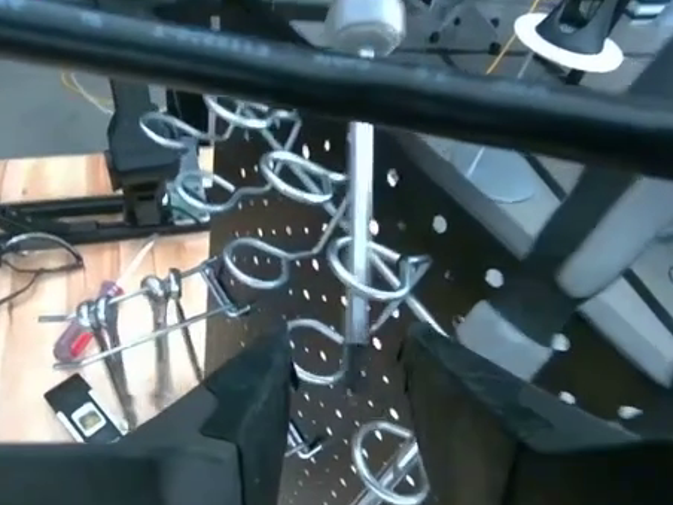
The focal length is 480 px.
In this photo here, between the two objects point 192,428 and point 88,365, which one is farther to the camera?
point 88,365

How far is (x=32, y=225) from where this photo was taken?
58.1 cm

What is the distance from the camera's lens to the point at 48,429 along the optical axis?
18.49 inches

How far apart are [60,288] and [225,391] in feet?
1.978

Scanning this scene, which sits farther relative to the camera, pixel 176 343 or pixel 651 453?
pixel 176 343

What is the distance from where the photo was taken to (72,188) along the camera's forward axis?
0.680m

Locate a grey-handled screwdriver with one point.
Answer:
[355,213]

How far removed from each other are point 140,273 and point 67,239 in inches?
4.16

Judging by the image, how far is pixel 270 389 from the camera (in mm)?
73

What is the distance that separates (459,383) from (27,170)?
790 mm

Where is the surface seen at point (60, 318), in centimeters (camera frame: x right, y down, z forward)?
(-32.6, 7.7, 54.6)

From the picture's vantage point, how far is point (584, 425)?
0.064 metres

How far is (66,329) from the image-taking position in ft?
1.703

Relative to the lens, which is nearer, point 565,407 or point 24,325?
point 565,407

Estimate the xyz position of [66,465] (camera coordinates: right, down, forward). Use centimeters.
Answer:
(-1.9, 1.5, 3.3)

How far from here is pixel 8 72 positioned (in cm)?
202.4

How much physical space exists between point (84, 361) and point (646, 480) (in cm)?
56.1

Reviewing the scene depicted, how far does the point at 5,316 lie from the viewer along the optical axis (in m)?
0.537
